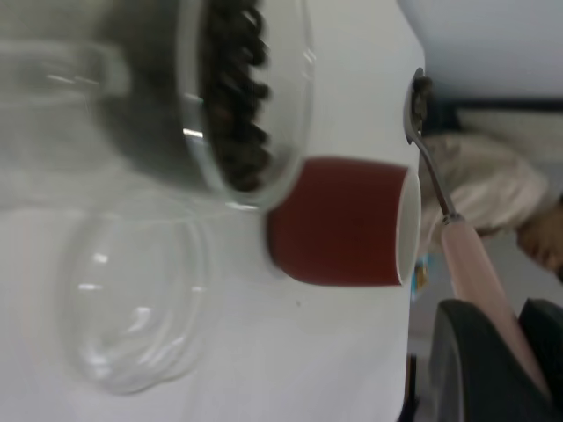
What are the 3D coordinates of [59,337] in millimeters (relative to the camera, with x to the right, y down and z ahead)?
(-86, 45, 205)

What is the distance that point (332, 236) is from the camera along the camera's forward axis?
33.3 cm

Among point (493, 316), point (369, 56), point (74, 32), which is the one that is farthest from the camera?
point (369, 56)

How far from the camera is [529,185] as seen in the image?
43.91 inches

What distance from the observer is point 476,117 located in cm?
119.2

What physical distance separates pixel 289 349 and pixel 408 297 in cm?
48.5

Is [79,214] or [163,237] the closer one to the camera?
[79,214]

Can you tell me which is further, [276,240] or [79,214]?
[276,240]

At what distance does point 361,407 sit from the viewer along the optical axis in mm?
624

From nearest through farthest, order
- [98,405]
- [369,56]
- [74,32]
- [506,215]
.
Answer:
[74,32] < [98,405] < [369,56] < [506,215]

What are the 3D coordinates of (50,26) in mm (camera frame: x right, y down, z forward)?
(-78, -63, 180)

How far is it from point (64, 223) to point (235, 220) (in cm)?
12.7

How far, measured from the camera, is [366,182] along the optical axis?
33.5cm

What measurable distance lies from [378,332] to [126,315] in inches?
19.24

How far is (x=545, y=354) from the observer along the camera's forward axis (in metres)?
0.12

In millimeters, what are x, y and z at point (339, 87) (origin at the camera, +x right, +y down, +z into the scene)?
(45, -115, 476)

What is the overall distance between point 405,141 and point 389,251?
46.3 cm

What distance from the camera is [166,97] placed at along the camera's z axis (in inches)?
5.30

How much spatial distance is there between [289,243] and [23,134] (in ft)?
0.64

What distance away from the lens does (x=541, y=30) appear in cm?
76.5

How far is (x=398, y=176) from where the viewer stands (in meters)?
0.33

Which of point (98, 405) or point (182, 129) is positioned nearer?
point (182, 129)
